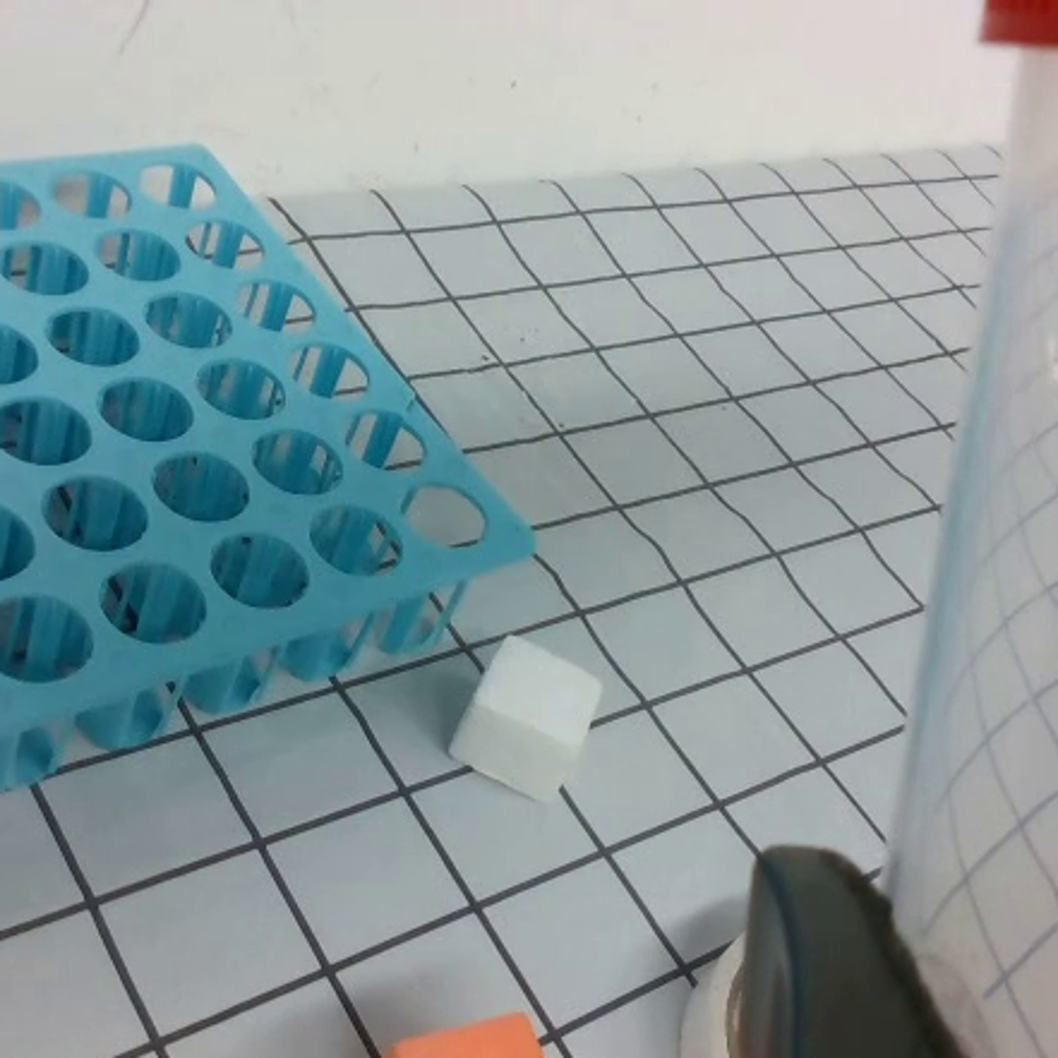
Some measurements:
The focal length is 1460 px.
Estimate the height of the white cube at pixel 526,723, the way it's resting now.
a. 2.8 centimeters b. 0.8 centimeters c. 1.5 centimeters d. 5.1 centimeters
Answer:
a
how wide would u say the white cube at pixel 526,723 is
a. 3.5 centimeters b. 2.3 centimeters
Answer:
a
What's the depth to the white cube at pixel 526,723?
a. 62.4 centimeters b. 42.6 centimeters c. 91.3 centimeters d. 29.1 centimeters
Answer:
b
